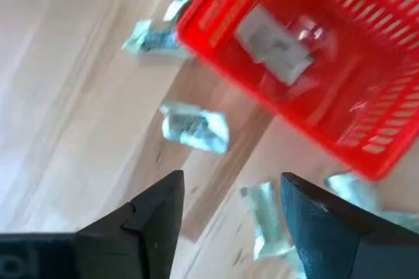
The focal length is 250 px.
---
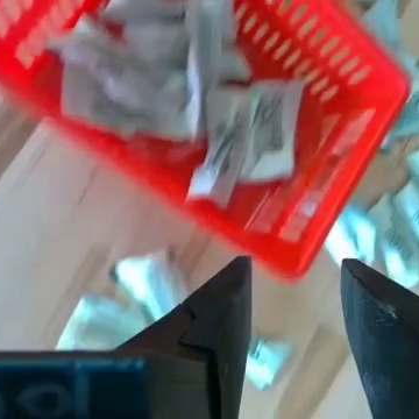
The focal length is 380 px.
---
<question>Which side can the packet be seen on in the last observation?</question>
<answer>Right.</answer>
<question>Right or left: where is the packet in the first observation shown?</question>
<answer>Right.</answer>
